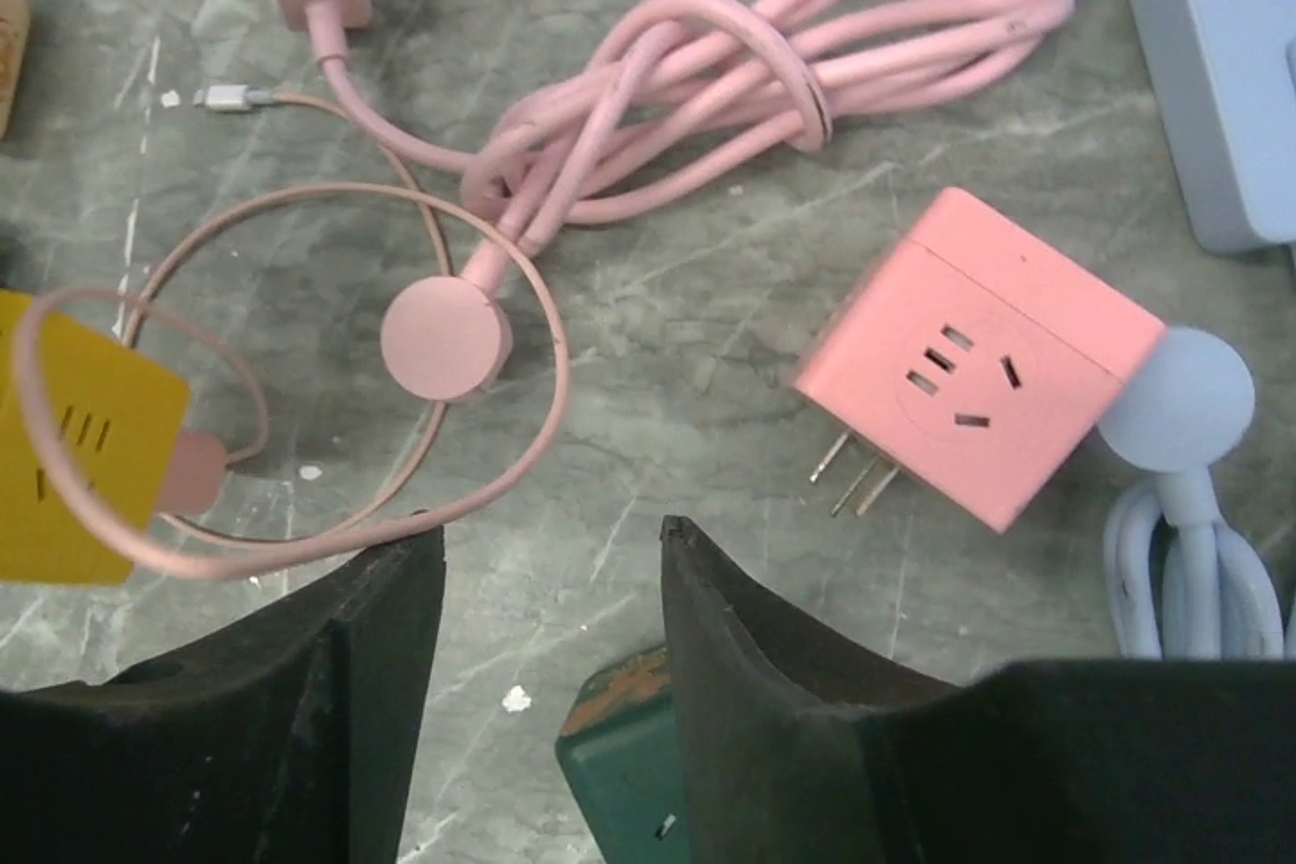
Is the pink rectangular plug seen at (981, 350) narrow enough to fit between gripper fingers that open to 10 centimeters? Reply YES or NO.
YES.
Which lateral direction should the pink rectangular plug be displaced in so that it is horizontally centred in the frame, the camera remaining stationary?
Left.
